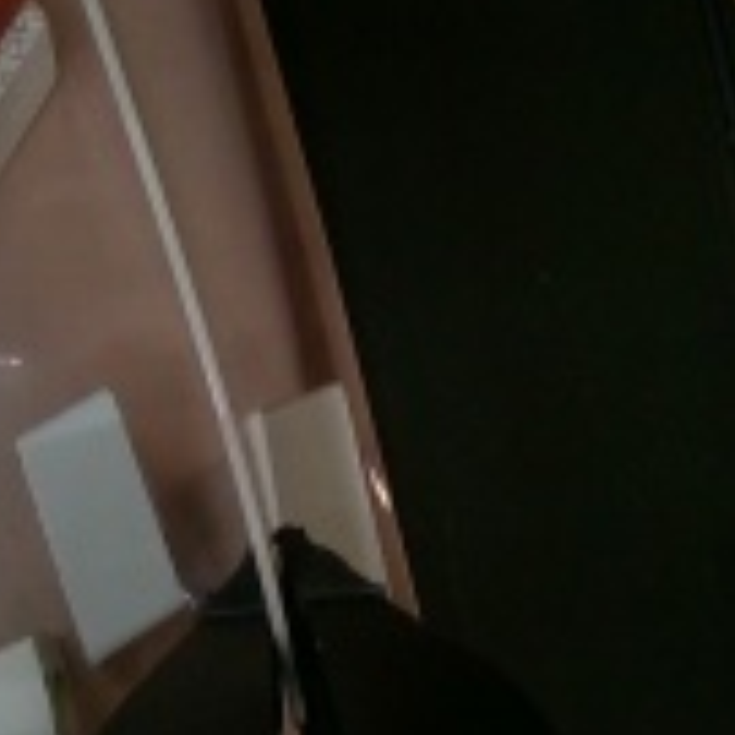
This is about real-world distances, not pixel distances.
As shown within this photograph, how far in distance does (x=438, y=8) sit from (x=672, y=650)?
16.1cm

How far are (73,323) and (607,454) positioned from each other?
15.5 centimetres

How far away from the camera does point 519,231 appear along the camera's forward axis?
26.7 centimetres

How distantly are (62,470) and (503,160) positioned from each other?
15.4 cm

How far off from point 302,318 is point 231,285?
0.02 m

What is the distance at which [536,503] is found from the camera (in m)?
0.25

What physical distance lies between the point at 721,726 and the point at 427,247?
13.0 centimetres

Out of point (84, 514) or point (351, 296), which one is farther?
point (351, 296)

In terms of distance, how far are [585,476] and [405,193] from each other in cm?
8.1

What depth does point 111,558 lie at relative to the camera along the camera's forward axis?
180 millimetres

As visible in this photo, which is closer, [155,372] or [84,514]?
[84,514]

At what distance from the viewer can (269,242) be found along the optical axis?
0.799 ft

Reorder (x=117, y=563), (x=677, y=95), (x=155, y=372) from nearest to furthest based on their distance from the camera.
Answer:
1. (x=117, y=563)
2. (x=155, y=372)
3. (x=677, y=95)

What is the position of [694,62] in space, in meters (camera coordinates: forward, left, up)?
(0.292, -0.104, 0.073)

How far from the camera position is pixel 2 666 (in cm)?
16.9

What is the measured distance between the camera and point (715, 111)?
289 millimetres

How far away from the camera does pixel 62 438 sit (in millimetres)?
185

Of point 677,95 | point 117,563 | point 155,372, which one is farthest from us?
point 677,95

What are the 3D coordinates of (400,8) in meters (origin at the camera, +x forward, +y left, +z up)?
(0.276, -0.010, 0.085)

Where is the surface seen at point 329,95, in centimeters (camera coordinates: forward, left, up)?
(26.4, 1.2, 6.2)

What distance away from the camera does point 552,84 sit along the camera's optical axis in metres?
0.28

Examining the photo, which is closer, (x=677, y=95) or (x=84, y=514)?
(x=84, y=514)

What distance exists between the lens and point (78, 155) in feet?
0.78
